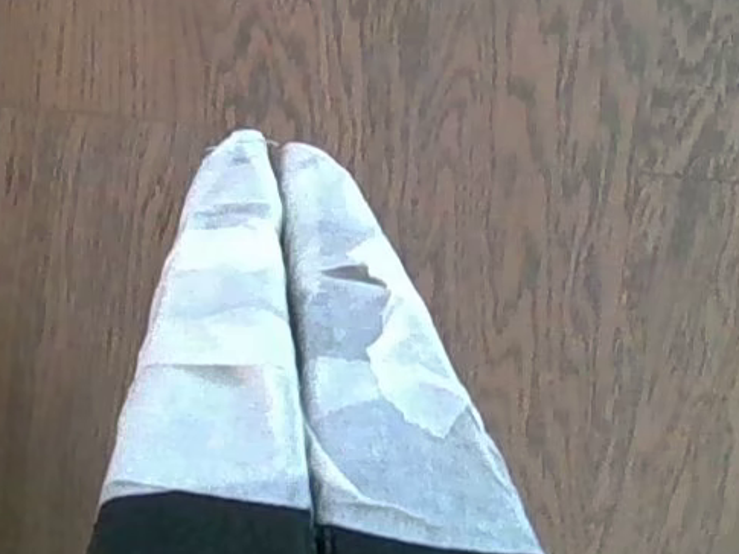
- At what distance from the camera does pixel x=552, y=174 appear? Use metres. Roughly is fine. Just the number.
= 0.61
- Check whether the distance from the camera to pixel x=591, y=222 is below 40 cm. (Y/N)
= N.
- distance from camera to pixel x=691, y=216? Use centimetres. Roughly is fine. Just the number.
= 63
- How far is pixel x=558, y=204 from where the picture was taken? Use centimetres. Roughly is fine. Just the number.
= 61
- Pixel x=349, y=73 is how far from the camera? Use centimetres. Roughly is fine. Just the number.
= 58
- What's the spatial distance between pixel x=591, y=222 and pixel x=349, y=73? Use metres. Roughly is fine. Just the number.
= 0.17
